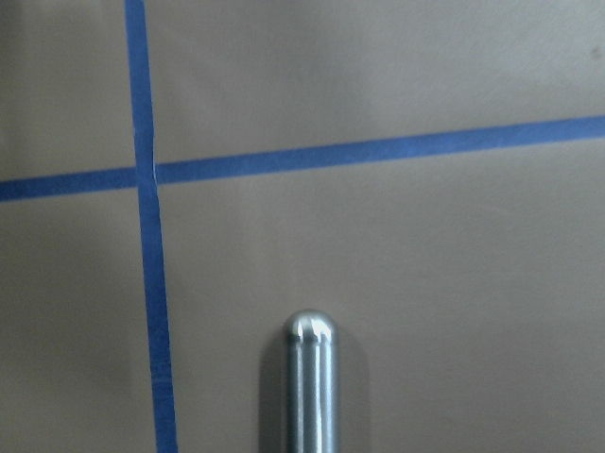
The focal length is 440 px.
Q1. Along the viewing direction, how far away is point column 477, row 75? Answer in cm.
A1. 19.4 cm

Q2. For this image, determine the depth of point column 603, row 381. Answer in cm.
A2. 18.4 cm

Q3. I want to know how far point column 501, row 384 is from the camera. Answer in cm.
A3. 18.7 cm

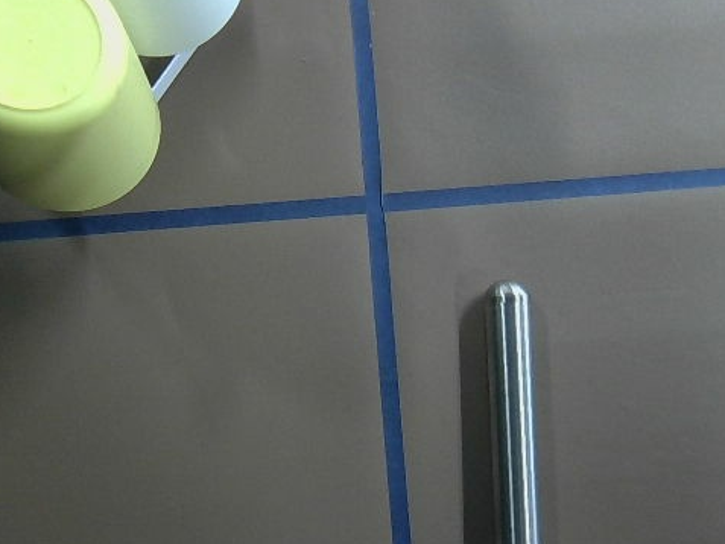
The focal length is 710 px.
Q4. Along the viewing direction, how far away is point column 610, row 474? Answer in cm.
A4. 37.4 cm

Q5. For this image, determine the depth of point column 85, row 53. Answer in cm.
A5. 21.9 cm

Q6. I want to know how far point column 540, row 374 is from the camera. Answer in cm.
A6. 37.5 cm

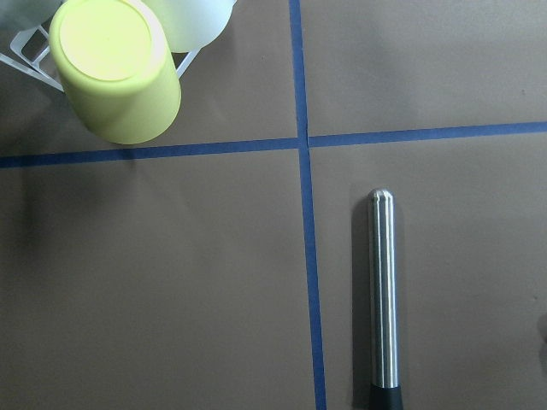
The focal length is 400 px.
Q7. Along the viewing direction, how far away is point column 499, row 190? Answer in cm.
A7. 36.3 cm

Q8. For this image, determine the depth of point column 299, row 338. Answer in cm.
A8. 36.2 cm

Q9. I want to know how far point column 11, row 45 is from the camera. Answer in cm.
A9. 34.4 cm

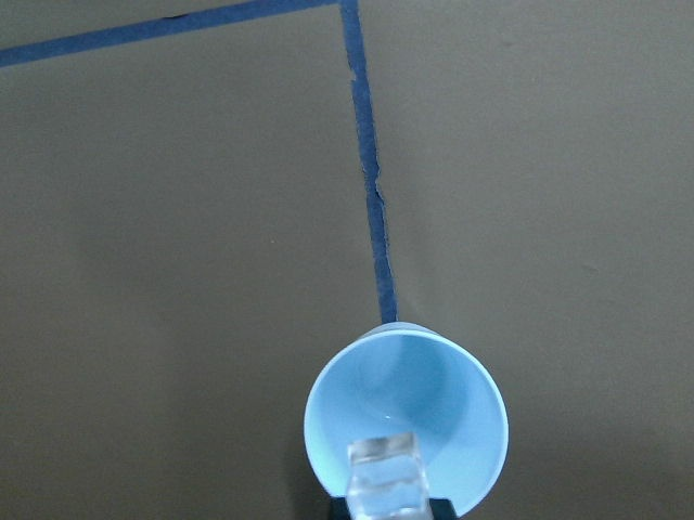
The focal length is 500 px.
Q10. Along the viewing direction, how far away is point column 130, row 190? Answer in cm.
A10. 28.2 cm

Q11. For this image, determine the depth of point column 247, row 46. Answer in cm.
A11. 27.2 cm

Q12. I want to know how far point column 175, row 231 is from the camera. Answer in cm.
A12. 28.0 cm

